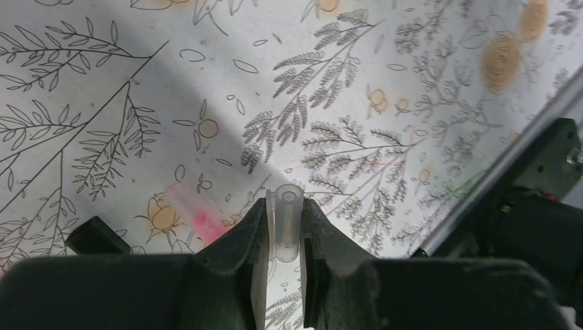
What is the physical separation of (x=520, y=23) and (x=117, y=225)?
0.284m

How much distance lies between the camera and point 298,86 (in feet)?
0.509

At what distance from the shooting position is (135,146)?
13.3 centimetres

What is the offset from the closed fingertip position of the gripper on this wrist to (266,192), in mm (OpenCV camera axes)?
(-12, -5, 14)

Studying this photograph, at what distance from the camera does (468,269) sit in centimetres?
3.3

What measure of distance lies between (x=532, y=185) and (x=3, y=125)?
0.336m

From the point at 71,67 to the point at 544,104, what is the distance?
1.046 ft

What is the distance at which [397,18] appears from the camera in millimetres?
168

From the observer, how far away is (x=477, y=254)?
0.234m

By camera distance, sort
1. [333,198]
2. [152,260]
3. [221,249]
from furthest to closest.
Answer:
[333,198]
[221,249]
[152,260]

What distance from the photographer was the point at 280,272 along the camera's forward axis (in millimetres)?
179

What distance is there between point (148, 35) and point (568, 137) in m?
0.317

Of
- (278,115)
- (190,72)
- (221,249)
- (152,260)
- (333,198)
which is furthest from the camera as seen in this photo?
(333,198)

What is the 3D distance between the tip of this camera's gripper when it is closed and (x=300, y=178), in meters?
0.024

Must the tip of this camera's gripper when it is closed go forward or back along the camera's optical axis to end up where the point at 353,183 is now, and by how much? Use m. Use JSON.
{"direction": "forward", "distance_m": 0.035}

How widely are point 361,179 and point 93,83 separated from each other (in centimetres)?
14.7

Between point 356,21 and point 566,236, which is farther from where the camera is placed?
point 566,236

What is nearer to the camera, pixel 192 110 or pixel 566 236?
pixel 192 110

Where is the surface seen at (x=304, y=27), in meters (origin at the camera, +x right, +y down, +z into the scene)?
(0.006, -0.071, 0.149)

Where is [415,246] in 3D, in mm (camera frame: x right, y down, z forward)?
(92, 59, 220)

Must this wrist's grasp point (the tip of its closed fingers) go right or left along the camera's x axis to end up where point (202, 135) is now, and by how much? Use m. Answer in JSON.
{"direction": "left", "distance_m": 0.042}

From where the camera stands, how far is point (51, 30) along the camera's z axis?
0.112 meters

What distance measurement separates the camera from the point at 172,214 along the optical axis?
0.480ft

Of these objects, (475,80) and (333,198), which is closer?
(333,198)

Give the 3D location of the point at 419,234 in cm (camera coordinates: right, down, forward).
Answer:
(9.4, 4.9, 21.8)

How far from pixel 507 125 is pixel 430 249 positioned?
0.113m

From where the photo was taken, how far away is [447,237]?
0.230m
